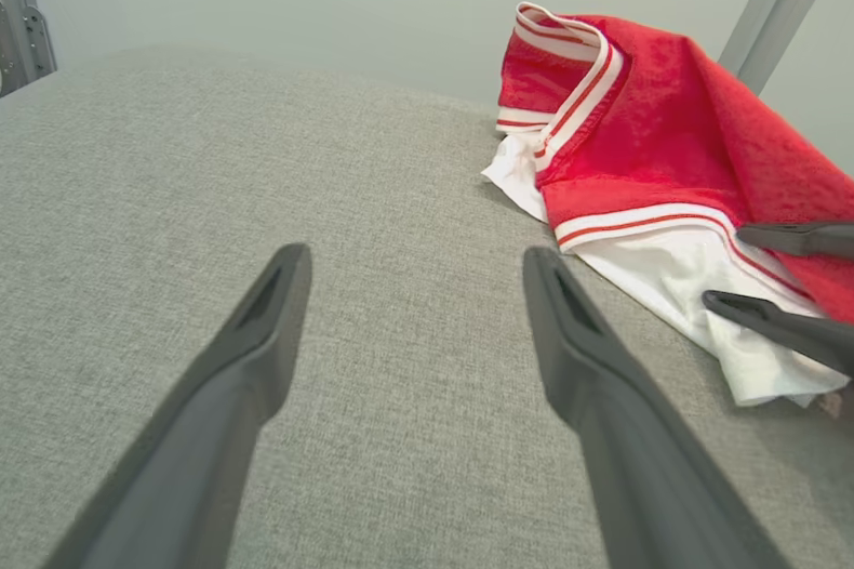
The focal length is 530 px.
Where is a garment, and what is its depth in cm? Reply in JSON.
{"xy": [651, 158], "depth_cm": 28.9}
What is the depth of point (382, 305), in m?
0.233
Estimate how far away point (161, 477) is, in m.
0.063
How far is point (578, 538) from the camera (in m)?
0.171
